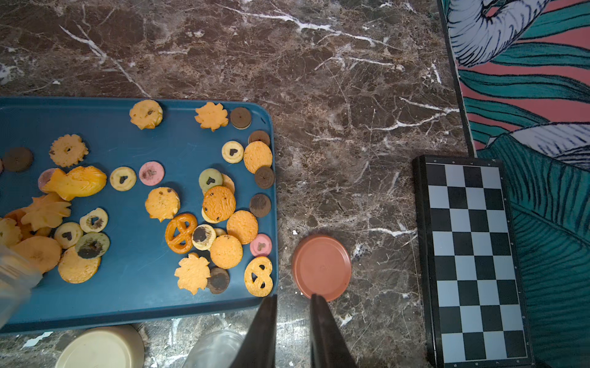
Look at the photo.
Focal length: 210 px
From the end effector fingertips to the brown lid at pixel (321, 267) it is 195 mm.
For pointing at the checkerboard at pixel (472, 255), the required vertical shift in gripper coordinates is down.
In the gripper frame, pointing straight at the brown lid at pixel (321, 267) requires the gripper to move down.
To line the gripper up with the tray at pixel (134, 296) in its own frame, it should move 200 mm to the left and 140 mm down.
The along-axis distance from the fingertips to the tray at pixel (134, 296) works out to 111 mm.
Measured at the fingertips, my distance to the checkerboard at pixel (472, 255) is 335 mm.
